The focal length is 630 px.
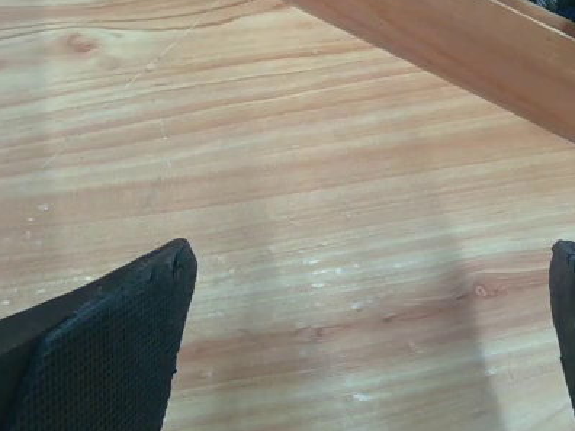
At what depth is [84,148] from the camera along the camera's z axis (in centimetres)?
21.3

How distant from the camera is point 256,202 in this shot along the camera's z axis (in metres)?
0.21

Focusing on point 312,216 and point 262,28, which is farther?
point 262,28

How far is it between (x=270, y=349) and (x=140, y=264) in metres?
0.07

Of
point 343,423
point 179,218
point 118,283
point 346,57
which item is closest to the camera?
point 118,283

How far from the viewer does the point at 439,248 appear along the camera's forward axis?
0.20 meters

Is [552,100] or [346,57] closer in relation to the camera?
[552,100]

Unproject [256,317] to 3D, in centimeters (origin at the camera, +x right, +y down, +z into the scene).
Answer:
(-0.8, 3.0, 19.5)

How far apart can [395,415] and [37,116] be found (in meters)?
0.15

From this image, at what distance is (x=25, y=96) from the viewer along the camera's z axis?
219 mm

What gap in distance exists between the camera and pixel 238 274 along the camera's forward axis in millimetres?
199

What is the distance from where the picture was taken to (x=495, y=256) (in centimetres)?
20.3

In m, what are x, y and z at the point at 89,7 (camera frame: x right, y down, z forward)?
(-0.069, -0.074, 0.231)

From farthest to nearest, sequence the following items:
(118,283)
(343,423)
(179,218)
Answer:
(179,218) → (343,423) → (118,283)

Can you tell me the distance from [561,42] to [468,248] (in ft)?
0.24

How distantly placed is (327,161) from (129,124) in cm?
6.6

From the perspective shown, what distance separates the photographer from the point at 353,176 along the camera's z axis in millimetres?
212

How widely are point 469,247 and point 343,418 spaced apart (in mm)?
68

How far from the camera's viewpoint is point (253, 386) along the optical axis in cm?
18.9

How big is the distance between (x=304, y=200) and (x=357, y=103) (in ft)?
0.14

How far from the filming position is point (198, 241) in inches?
7.99

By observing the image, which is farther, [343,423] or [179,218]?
[179,218]

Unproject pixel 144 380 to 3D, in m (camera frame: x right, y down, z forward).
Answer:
(-0.026, 0.031, 0.126)
